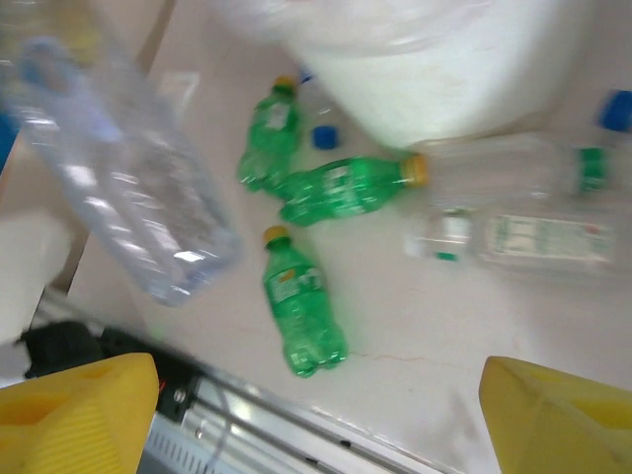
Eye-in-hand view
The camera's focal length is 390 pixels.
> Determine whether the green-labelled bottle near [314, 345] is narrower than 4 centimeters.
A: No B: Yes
A
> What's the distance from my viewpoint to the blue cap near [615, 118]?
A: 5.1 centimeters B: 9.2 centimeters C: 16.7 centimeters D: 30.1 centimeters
D
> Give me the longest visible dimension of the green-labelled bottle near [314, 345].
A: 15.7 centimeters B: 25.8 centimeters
A
